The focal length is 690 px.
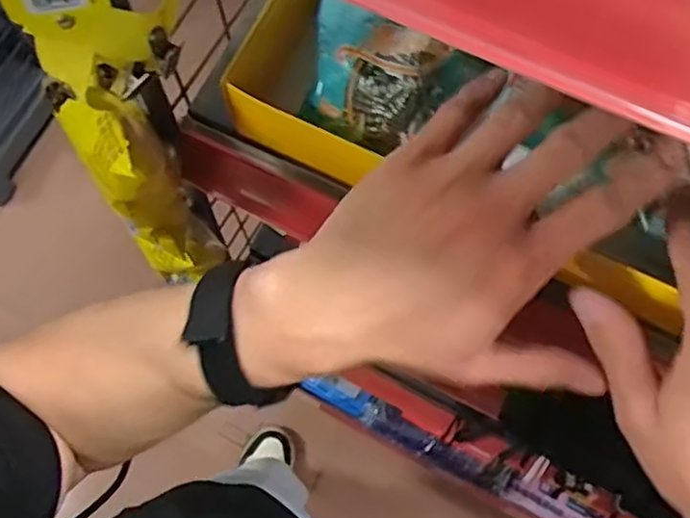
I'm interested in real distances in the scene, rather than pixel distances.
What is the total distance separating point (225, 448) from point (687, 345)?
1.202 meters

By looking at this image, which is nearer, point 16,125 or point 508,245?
point 508,245

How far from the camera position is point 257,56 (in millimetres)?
374

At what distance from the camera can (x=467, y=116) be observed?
318mm

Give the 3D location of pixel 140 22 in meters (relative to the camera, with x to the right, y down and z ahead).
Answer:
(-0.096, -0.110, 0.319)

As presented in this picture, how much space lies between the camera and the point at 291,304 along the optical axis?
0.288 metres

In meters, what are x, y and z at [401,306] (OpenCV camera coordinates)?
(0.023, 0.020, 0.284)

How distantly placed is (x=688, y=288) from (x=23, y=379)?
12.73 inches

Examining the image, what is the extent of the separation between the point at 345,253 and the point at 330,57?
0.135 m

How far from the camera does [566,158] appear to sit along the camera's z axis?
0.966 feet

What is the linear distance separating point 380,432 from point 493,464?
20.3cm

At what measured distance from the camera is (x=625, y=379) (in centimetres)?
31.0

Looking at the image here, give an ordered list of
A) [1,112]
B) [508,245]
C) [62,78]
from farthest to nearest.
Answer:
[1,112] > [62,78] > [508,245]

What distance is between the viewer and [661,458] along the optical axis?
0.300 meters

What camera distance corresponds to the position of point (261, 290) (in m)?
0.298

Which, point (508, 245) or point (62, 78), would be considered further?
point (62, 78)

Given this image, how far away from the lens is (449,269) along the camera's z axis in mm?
281

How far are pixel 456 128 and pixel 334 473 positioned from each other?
117.0 centimetres

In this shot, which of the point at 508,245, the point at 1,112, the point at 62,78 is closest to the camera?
the point at 508,245

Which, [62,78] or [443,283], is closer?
[443,283]

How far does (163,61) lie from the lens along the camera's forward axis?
33.2 cm

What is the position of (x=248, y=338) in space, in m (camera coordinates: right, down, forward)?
(-0.042, 0.035, 0.298)

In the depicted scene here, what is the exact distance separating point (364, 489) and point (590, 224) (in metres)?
1.194
